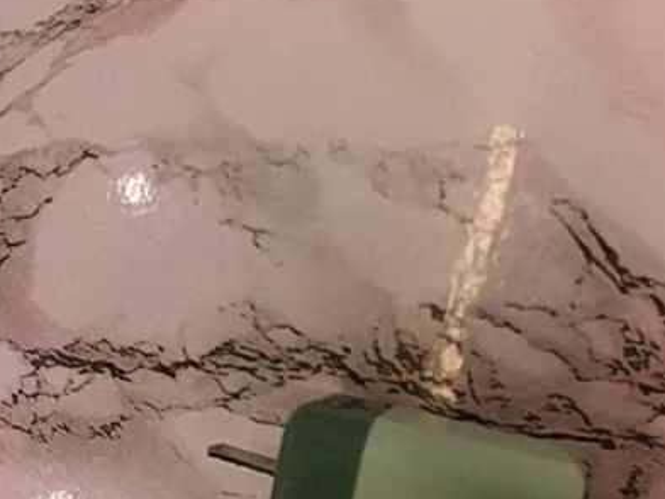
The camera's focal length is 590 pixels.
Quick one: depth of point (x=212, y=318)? 11.7cm.
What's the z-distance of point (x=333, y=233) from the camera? 11.2cm.
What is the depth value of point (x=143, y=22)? 13.6cm.
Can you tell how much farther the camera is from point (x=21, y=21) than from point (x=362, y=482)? 7.6cm.
